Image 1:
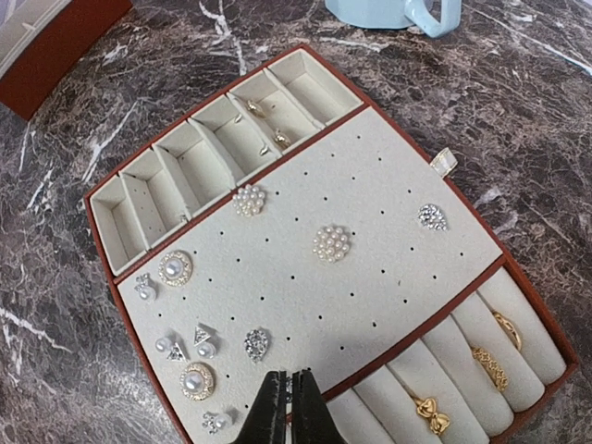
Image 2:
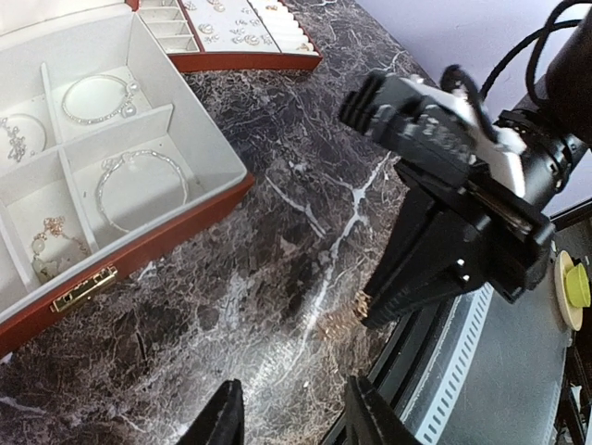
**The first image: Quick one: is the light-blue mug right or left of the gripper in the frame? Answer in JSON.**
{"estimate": "right"}

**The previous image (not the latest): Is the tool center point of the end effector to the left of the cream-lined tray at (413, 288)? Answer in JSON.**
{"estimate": true}

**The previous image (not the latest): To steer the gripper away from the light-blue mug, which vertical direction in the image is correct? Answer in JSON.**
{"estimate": "down"}

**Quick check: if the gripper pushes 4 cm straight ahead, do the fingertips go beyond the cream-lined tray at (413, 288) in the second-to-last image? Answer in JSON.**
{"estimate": true}

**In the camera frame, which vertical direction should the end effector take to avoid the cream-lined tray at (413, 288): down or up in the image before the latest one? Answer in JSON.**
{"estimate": "down"}

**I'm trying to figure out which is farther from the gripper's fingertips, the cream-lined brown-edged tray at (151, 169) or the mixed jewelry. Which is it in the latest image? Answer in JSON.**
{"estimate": "mixed jewelry"}

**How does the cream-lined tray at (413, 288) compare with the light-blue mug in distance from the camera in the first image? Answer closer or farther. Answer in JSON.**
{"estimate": "closer"}

